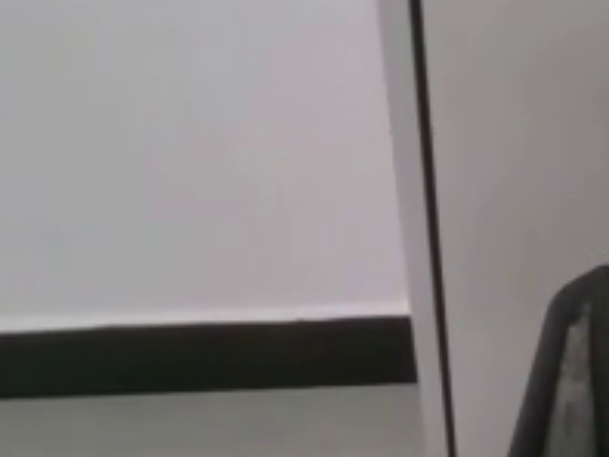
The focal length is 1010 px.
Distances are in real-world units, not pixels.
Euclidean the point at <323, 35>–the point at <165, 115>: 11 centimetres.
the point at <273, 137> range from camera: 64 centimetres.
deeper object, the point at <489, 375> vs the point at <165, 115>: The point at <165, 115>.
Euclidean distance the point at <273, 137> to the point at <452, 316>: 30 centimetres.
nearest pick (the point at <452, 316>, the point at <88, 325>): The point at <452, 316>.
